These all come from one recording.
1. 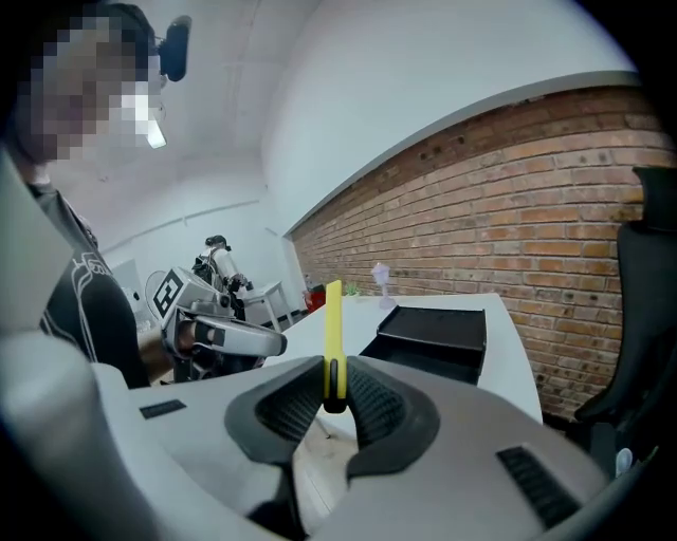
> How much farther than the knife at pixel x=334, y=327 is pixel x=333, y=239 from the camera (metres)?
1.356
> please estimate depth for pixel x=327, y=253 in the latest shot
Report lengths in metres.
1.660
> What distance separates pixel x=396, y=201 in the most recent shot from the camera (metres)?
0.814
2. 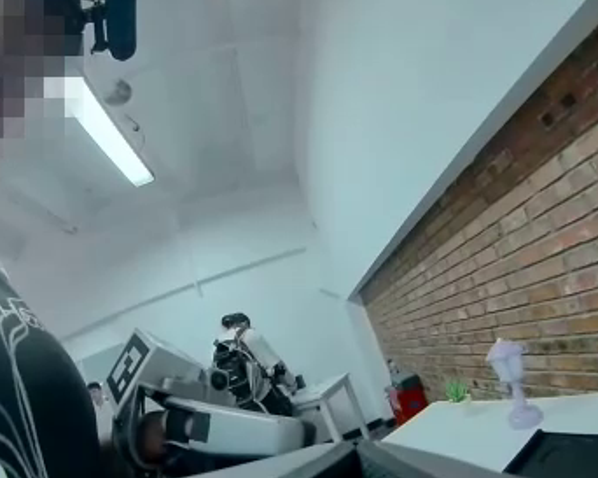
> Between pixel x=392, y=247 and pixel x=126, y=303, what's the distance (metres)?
2.690
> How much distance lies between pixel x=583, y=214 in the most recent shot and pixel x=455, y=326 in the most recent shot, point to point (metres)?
0.789
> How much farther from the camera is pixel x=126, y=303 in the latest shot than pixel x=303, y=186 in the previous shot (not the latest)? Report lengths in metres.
1.241
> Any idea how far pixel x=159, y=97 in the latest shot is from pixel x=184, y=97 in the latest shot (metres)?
0.184
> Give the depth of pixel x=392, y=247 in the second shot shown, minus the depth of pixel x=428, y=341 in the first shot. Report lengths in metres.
1.070
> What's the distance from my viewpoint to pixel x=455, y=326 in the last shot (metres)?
1.022
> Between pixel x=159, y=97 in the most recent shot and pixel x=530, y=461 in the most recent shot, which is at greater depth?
pixel x=159, y=97 in the most recent shot
